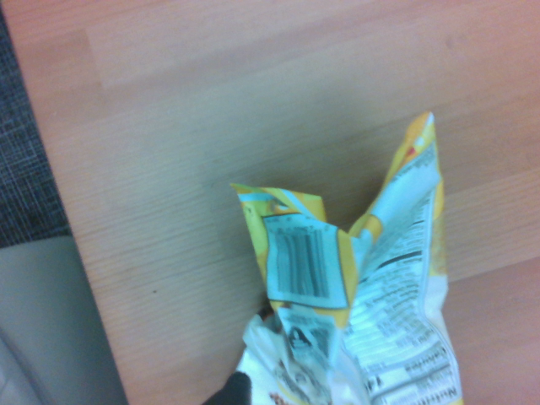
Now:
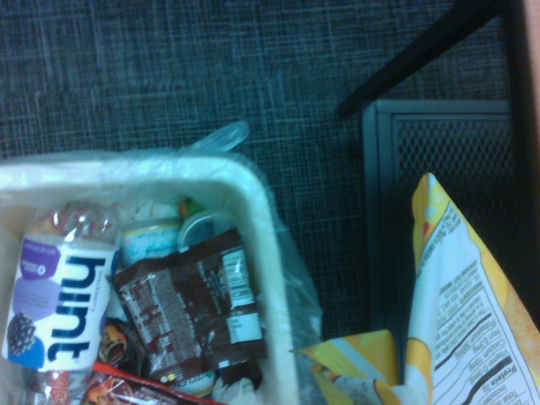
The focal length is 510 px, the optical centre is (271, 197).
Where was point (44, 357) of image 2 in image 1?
out of view
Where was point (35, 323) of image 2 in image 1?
out of view
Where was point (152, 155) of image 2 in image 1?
out of view
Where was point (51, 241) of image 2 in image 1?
out of view
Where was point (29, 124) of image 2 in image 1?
out of view
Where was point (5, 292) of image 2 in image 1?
out of view
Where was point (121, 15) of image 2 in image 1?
out of view
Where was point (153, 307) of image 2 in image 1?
out of view
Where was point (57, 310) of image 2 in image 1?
out of view
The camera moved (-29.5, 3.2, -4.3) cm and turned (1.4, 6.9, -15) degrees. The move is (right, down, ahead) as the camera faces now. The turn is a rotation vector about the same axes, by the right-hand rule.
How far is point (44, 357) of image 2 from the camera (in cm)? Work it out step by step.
Same point in image 1: out of view, so can't triangulate
Depth ≈ 36.1 cm
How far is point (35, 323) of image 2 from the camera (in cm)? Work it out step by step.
Same point in image 1: out of view, so can't triangulate
Depth ≈ 36.1 cm
